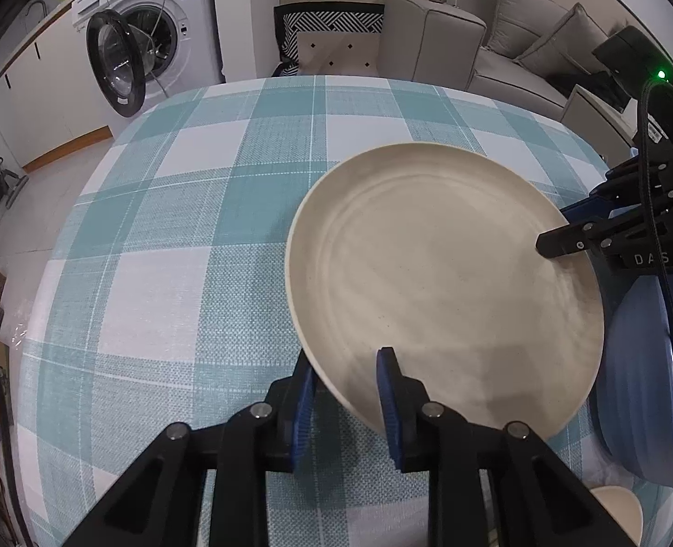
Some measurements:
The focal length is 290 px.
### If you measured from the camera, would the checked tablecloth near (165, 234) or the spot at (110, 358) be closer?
The spot at (110, 358).

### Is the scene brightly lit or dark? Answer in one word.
Bright

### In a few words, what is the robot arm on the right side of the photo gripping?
The edge of a plate

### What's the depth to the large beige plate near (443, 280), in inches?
6.1 inches.

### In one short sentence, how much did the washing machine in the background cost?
The photo can't tell what the washing machine cost.

